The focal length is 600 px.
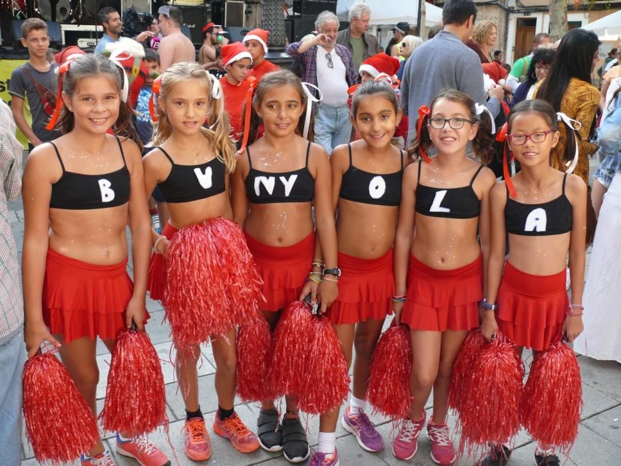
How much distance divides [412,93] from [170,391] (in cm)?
230

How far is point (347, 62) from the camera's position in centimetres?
603

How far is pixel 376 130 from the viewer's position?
238 centimetres

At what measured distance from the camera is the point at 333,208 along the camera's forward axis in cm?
246

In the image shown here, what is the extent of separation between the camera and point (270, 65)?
5.39 metres

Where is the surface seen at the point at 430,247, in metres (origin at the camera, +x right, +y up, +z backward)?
(0.48, -0.06, -2.38)

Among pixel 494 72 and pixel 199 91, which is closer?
pixel 199 91

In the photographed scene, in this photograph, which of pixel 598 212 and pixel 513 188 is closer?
pixel 513 188

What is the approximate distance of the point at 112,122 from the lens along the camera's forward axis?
84.8 inches

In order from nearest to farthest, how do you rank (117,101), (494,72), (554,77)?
(117,101) < (554,77) < (494,72)

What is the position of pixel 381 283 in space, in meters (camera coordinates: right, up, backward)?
(0.29, -0.21, -2.47)

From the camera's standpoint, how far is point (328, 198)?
2.43 metres

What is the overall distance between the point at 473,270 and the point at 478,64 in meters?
1.75

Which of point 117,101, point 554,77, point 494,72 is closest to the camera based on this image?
point 117,101

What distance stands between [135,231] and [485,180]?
4.49 feet

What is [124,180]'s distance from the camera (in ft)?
7.11

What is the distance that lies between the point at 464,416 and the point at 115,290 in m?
1.41

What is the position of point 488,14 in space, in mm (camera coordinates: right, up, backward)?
(6889, 8450, -23109)

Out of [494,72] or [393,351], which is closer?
[393,351]

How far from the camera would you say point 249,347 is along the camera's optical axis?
7.91 ft

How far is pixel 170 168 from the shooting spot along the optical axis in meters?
2.29

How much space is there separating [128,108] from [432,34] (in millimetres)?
4047

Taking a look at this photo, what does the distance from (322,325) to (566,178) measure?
111cm
